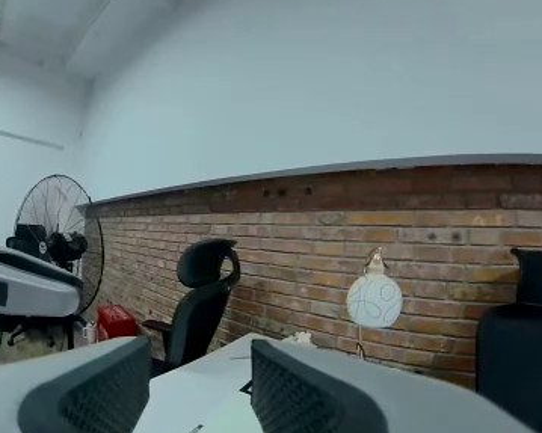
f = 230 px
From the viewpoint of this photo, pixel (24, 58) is 4ft away.
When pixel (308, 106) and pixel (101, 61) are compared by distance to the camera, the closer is pixel (308, 106).
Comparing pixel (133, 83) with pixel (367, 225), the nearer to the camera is pixel (367, 225).
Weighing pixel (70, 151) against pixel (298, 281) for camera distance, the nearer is pixel (298, 281).
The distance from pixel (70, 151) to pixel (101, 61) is 4ft.
